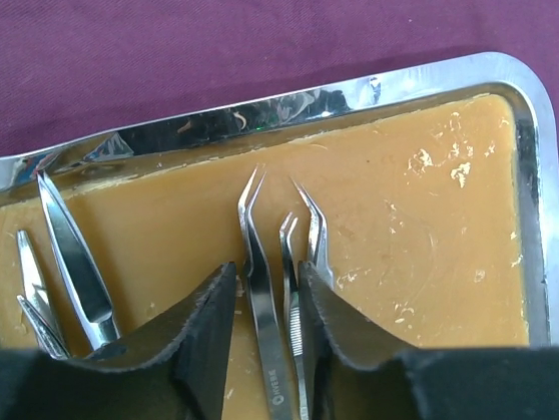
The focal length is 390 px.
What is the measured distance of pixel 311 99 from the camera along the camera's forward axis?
0.468 ft

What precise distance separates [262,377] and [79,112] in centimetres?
12.5

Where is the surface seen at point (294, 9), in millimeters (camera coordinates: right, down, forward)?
(5, -76, 145)

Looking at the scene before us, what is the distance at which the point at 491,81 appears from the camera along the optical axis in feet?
0.543

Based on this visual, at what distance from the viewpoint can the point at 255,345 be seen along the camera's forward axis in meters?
0.163

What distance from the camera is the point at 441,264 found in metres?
0.183

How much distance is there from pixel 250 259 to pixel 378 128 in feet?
0.245

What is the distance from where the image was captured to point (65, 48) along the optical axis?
0.127 m

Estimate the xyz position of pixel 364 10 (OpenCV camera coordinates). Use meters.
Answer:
(0.034, -0.080, 0.152)

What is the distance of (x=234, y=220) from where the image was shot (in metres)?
0.151

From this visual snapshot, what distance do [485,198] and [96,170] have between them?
0.168m

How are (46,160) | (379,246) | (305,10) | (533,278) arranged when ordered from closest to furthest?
1. (46,160)
2. (305,10)
3. (379,246)
4. (533,278)

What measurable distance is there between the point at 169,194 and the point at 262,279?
4.9cm

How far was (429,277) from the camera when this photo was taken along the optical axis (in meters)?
0.182

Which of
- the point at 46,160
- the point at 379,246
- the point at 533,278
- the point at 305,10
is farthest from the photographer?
the point at 533,278

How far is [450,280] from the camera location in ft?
0.610

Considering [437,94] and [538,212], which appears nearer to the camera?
[437,94]

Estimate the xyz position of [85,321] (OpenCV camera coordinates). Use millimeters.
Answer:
(-67, 38, 137)

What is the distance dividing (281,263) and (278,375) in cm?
4.9

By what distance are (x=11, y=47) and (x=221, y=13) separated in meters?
0.069

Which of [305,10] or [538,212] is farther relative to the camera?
[538,212]

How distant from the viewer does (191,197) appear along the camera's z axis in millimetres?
145

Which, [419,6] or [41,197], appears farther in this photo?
[419,6]
